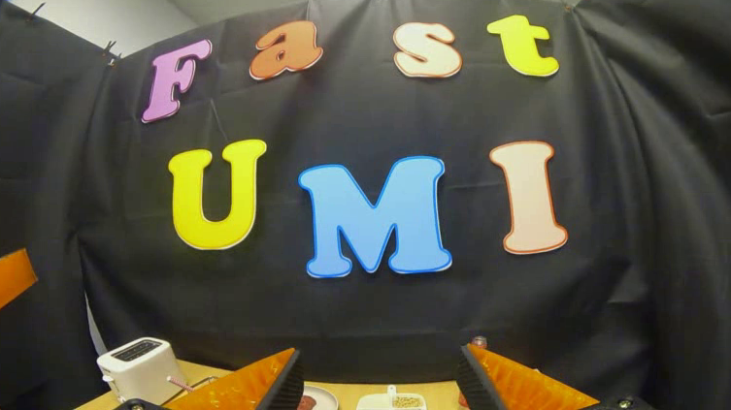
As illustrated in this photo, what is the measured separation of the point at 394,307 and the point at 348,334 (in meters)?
0.139

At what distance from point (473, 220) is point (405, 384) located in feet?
1.654

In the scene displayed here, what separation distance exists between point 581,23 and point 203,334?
65.46 inches

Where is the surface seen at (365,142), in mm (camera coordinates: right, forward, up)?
(-1, 759, 175)

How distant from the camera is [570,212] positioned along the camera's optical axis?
666mm

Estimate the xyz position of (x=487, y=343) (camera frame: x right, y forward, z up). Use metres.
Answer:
(0.301, 0.655, -0.385)

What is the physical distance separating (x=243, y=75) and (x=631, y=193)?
118.0cm

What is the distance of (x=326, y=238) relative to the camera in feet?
2.417

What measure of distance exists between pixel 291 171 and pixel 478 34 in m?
0.724

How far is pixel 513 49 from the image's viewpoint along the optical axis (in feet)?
2.478

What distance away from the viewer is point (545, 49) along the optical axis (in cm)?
74.4

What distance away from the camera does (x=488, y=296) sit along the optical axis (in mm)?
673

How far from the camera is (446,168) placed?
0.730 m

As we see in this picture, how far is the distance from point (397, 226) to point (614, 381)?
2.759 feet

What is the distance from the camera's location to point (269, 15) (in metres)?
0.860

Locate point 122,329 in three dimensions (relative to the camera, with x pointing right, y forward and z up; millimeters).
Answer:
(-737, 649, -403)

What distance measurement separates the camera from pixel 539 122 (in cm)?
71.3

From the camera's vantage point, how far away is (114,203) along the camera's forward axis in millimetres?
739
